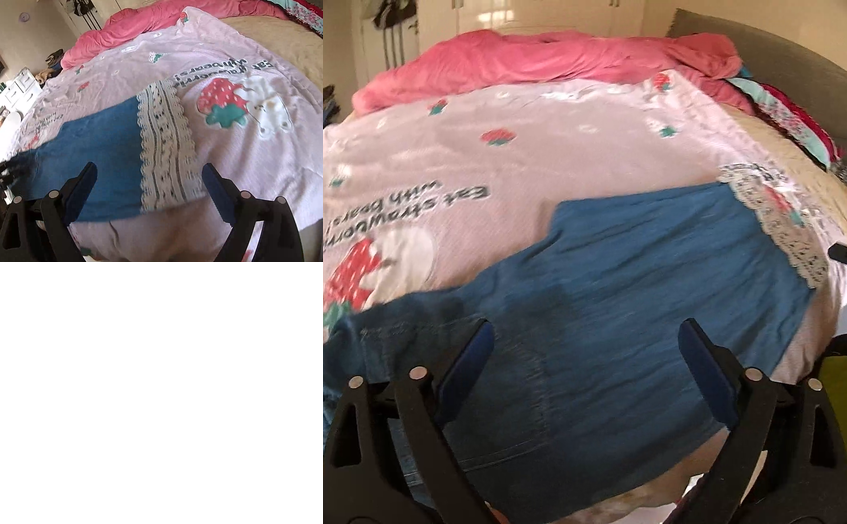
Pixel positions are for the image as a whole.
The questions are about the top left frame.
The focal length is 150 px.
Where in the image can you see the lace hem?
[165, 140]

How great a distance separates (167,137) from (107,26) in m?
0.91

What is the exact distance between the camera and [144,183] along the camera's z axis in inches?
6.37

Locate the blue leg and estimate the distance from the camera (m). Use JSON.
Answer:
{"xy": [99, 150], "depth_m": 0.216}

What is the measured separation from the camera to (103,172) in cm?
18.9

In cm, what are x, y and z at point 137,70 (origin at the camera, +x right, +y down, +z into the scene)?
(-6.3, -16.7, 37.0)

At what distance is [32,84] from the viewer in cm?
113.9

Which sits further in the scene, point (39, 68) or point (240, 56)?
point (39, 68)

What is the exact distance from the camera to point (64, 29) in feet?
6.76

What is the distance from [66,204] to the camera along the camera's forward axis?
58 millimetres

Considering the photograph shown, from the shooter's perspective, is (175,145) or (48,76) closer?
(175,145)

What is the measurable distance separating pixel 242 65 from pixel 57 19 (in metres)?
3.64

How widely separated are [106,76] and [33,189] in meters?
0.40

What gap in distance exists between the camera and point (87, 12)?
2051 mm

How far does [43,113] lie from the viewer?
46.9 cm

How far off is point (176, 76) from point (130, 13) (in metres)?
1.45

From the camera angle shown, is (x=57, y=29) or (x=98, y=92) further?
(x=57, y=29)

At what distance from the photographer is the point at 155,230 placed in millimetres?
130

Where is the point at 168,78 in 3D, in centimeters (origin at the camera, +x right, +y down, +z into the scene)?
(1.4, -10.9, 28.9)
